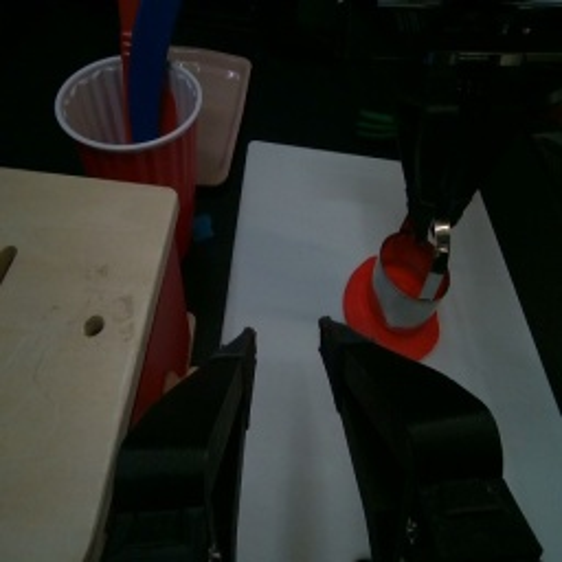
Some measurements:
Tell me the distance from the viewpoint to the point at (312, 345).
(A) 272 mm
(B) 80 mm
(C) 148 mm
(A)
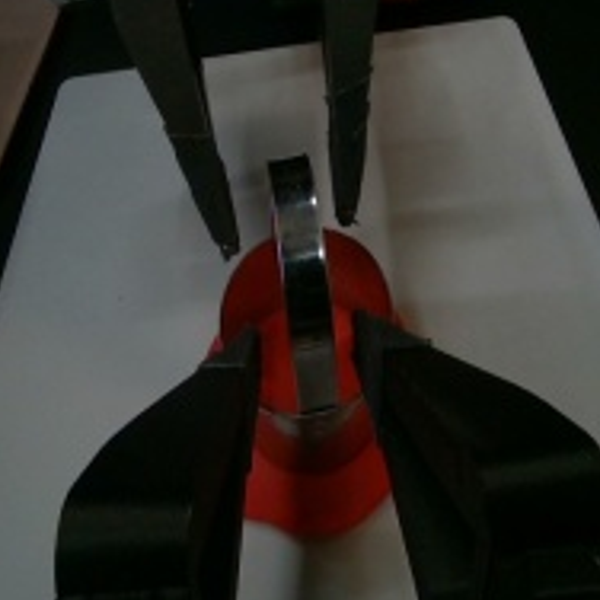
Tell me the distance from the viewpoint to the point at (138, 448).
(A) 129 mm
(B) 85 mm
(B)
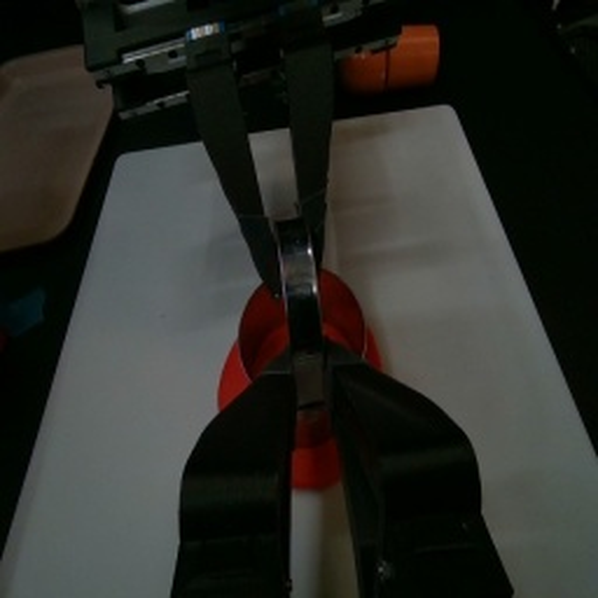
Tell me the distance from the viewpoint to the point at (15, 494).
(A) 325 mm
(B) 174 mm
(B)
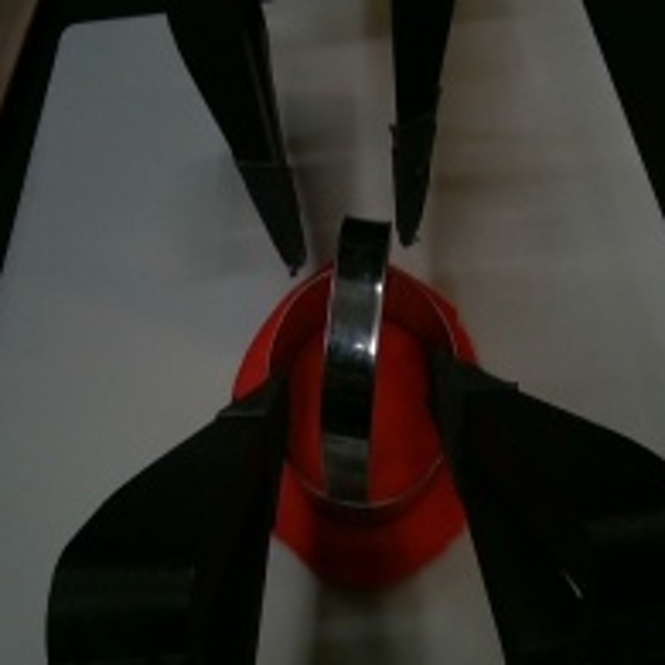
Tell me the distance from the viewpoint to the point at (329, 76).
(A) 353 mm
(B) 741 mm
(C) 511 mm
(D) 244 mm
(D)
